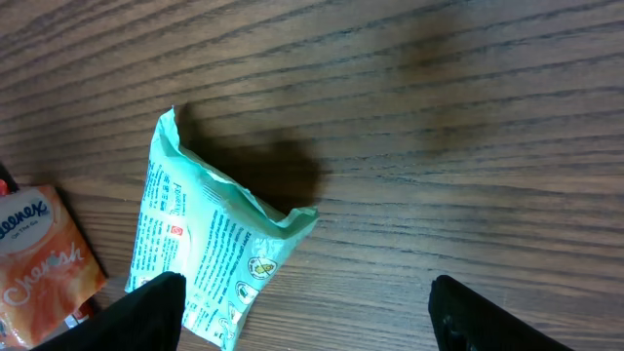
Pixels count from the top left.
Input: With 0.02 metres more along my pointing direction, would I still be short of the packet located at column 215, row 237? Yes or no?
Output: yes
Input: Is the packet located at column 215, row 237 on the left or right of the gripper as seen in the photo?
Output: left
